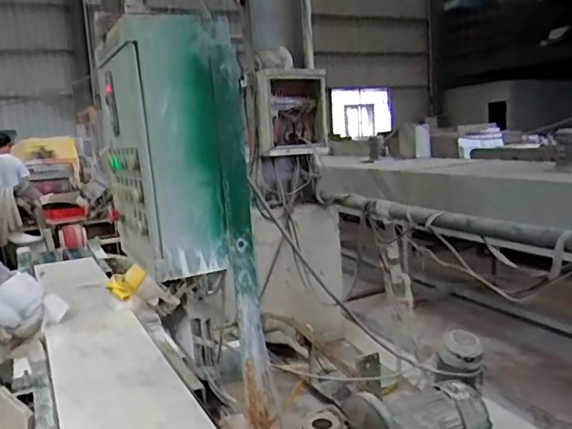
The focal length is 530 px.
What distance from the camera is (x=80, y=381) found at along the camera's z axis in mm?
1514

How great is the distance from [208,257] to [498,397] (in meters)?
1.995

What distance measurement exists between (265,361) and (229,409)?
0.358 meters

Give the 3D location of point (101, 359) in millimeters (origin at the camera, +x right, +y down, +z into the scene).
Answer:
(-565, 443, 1631)

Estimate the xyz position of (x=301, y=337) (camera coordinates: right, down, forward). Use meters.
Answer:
(0.071, 0.570, 2.462)

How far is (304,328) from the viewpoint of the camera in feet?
8.044

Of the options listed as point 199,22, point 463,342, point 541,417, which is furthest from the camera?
point 541,417

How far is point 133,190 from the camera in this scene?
1034mm

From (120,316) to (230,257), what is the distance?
99.5 centimetres

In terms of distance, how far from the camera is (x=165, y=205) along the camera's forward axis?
1.018 m

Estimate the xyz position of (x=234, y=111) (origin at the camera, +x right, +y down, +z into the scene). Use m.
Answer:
(-0.104, -0.207, 1.078)

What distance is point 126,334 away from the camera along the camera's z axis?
179.2 centimetres

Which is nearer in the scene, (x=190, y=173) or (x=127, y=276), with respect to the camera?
(x=190, y=173)

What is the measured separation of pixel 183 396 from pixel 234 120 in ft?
2.314

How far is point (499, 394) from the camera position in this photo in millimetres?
2547

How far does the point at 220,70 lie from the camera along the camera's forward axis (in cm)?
103.3

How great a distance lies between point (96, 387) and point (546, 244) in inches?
61.50

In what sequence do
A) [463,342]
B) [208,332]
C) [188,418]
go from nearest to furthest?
[188,418] < [208,332] < [463,342]

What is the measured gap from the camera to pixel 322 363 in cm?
245.0

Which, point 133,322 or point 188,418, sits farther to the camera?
point 133,322

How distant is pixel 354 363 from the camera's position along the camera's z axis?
7.331ft

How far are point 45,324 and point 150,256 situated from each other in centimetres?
103.7

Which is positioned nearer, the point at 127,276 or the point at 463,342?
the point at 463,342
